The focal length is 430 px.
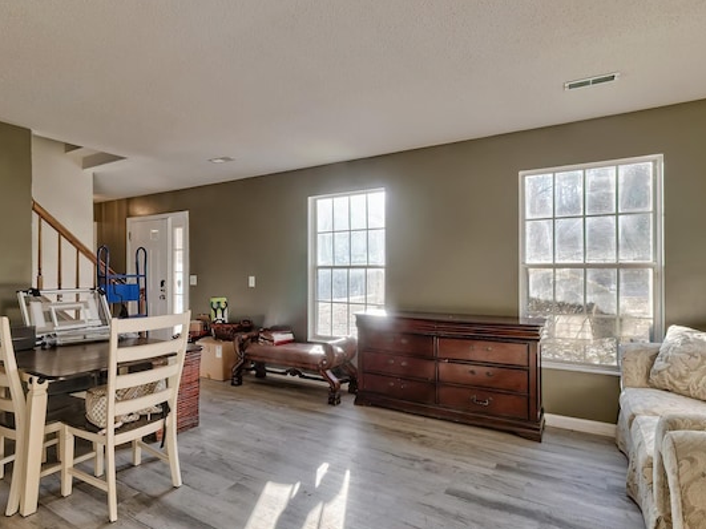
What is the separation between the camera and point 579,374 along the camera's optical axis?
3.45 meters

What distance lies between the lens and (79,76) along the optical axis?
242 centimetres

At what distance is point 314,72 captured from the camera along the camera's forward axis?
245cm

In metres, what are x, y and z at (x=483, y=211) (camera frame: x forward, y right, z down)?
(3.80, 1.12, -0.46)

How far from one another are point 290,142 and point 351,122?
737mm

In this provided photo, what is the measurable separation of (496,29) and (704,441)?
186 centimetres

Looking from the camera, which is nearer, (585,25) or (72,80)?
(585,25)

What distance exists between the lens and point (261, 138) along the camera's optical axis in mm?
3679

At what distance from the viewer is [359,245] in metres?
4.58

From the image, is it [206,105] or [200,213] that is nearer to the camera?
[206,105]

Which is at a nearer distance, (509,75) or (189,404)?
(509,75)

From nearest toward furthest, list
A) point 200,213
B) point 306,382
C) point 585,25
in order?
point 585,25
point 306,382
point 200,213

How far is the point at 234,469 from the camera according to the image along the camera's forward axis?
2652 mm

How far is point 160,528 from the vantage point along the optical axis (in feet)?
6.67

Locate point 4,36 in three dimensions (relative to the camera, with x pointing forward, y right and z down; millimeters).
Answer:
(1989, -1705, -1116)

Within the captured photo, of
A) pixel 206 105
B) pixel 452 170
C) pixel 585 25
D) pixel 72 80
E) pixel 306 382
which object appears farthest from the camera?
pixel 306 382

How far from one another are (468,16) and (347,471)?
101 inches

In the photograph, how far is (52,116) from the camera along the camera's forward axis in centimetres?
303

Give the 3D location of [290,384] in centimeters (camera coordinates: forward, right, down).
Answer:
(467, -69, 131)

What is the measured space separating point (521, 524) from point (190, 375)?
95.0 inches

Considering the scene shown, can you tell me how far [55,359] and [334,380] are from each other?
7.58 ft

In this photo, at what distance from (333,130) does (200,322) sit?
3088mm

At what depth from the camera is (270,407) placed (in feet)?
12.7
